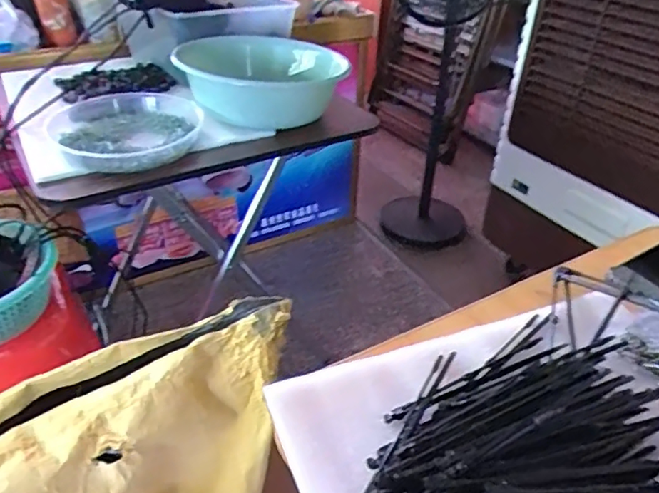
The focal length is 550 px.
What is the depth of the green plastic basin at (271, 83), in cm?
99.5
